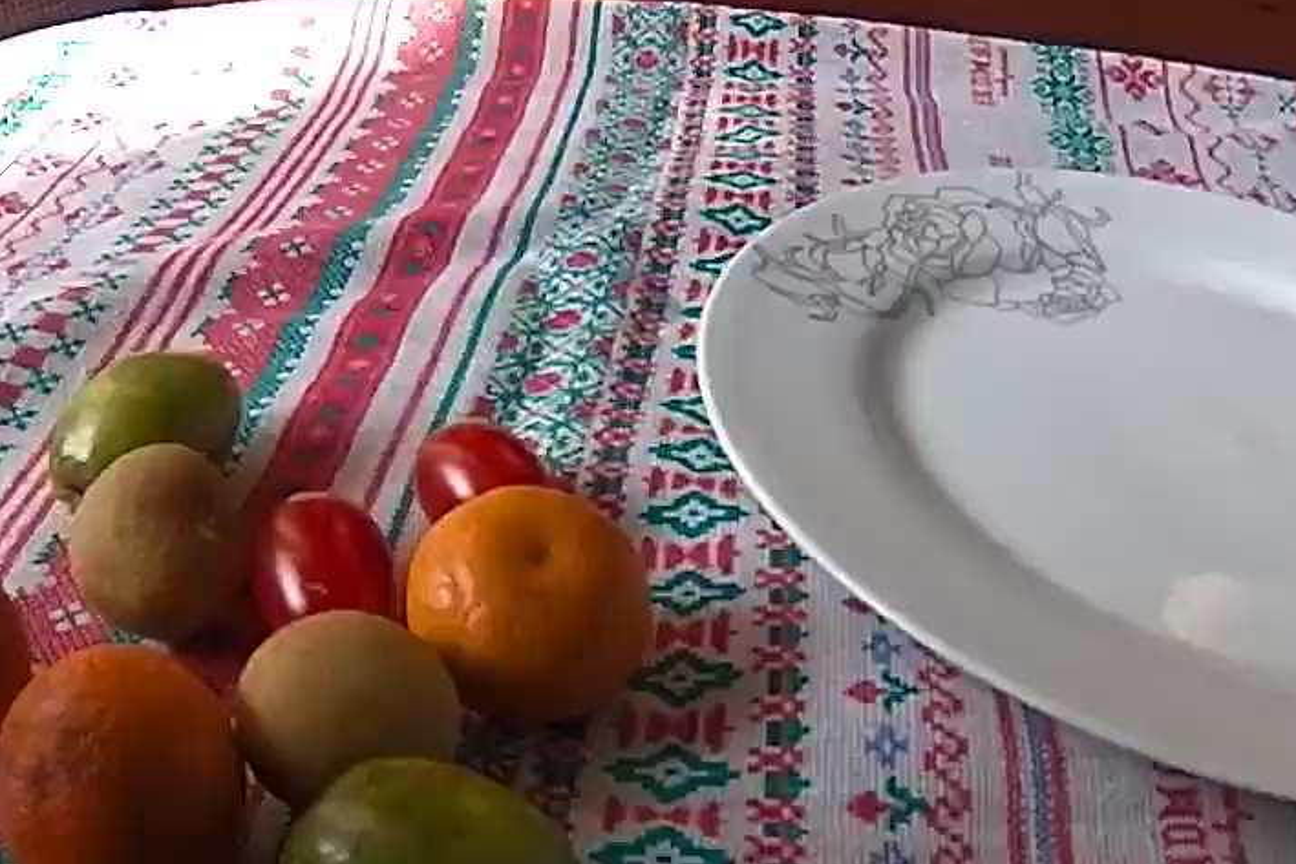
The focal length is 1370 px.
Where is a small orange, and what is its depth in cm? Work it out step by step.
Position in the image: (525, 589)
Endpoints: (460, 503), (606, 700)
Span in pixels = √((606 − 460)² + (700 − 503)²) = 245 px
Real span ≈ 3.3 cm
Depth = focal length × real span / span in pixels = 1370 × 3.3 / 245 = 18.5 cm
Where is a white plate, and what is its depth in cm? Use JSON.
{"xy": [1185, 466], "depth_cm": 22.8}
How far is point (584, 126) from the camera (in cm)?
34.8
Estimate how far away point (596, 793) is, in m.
0.177
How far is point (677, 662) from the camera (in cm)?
19.6
